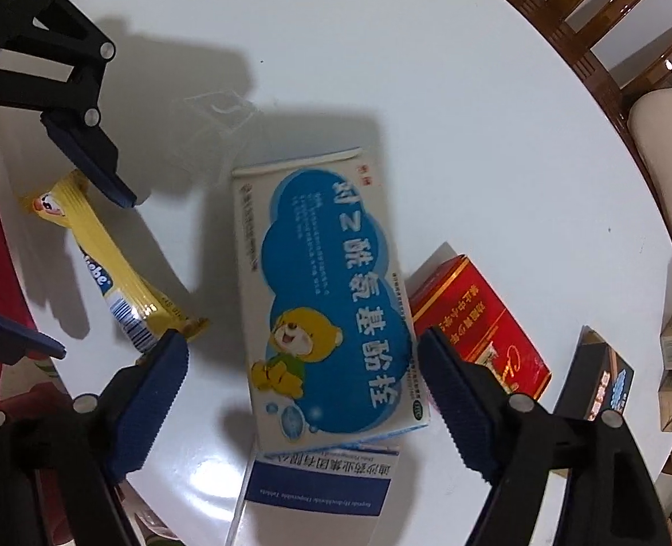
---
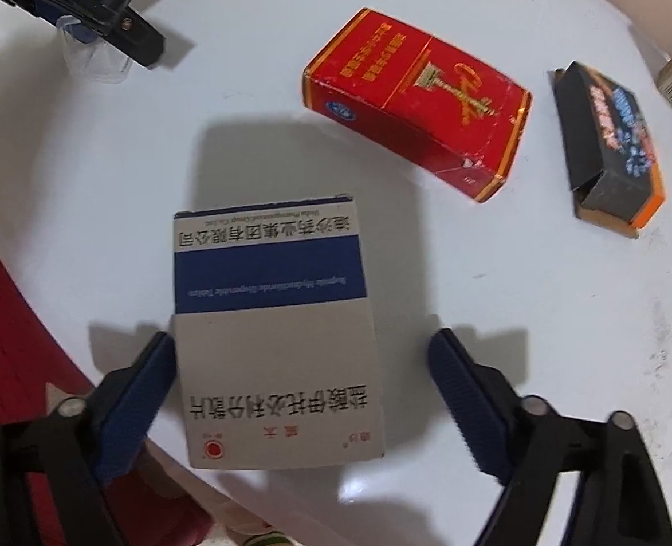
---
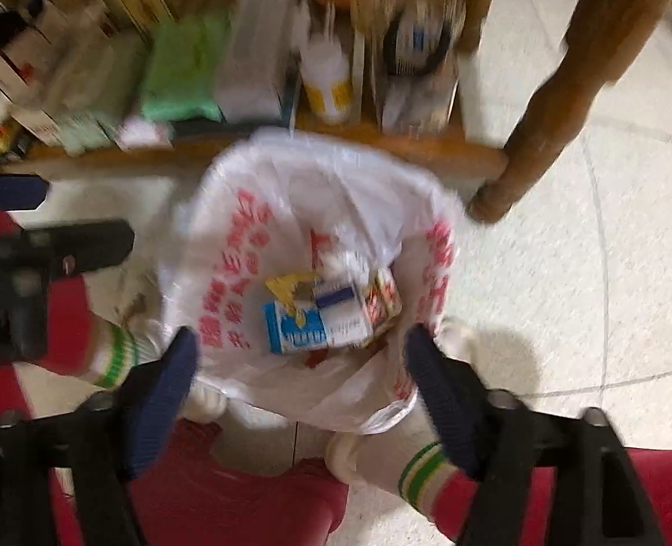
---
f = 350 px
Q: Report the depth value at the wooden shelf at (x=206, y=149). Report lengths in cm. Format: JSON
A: {"answer_cm": 37}
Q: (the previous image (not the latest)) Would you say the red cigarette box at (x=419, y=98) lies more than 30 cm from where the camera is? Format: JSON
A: {"answer": false}
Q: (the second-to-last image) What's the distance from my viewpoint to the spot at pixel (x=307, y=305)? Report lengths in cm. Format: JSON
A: {"answer_cm": 11}
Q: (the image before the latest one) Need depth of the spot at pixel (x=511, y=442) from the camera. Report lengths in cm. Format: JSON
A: {"answer_cm": 7}
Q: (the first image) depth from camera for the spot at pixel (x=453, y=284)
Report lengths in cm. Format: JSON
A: {"answer_cm": 15}
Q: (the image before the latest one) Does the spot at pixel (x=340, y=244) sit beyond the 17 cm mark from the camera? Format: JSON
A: {"answer": false}
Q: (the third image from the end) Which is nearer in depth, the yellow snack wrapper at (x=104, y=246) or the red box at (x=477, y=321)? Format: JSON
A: {"answer": "yellow snack wrapper"}
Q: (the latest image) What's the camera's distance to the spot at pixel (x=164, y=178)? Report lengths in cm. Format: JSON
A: {"answer_cm": 56}
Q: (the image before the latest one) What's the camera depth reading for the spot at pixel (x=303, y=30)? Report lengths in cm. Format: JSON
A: {"answer_cm": 15}
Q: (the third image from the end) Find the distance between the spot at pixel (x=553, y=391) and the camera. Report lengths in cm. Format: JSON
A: {"answer_cm": 18}
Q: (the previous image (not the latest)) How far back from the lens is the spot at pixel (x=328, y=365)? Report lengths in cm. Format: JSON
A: {"answer_cm": 10}
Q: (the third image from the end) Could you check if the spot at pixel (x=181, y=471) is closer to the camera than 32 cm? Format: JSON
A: {"answer": true}
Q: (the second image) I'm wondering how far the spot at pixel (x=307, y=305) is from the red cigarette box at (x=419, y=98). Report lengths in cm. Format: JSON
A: {"answer_cm": 9}
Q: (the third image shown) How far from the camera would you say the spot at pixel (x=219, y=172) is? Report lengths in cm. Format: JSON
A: {"answer_cm": 30}
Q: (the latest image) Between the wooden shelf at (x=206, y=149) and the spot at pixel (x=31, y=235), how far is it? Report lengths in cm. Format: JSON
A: {"answer_cm": 33}
